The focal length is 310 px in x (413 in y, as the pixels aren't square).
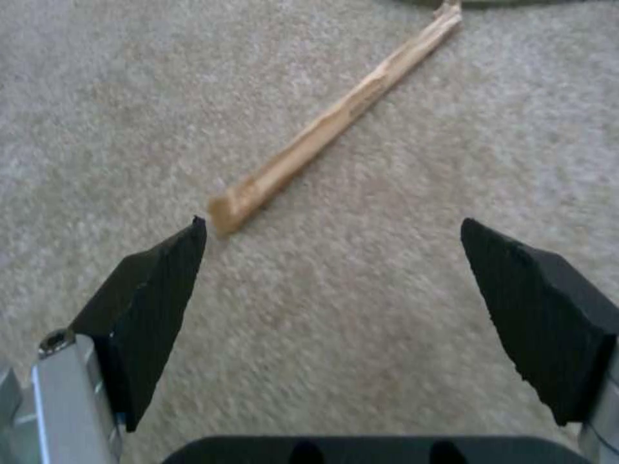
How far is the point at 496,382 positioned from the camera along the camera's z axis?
0.442 ft

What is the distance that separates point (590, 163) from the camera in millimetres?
191

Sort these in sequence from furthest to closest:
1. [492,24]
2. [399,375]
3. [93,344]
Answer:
[492,24] > [399,375] > [93,344]

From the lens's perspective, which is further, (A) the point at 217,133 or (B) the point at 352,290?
(A) the point at 217,133

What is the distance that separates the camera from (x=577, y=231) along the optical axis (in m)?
0.168

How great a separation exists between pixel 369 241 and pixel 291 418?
0.081 meters

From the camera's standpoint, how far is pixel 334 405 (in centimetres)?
13.5

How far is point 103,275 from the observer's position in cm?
17.6

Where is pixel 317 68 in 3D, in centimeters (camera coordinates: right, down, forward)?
(0.6, -10.2, 26.2)

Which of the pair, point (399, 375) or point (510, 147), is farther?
point (510, 147)

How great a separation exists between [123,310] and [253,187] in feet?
0.354

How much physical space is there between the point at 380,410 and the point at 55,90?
0.327 meters

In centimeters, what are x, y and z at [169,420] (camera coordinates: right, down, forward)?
(-6.1, 6.2, 13.6)

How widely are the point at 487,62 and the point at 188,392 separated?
0.273 metres

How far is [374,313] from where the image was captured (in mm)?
154

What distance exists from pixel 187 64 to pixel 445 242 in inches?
9.57

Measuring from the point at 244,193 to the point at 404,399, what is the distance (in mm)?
112

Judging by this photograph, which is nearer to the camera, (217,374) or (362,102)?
(217,374)

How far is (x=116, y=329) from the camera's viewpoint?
71mm

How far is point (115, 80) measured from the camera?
275 mm

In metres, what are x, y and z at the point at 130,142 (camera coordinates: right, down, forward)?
(-0.133, -0.050, 0.232)

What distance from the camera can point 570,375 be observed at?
7.5cm

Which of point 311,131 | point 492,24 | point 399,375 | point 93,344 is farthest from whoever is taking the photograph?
point 492,24
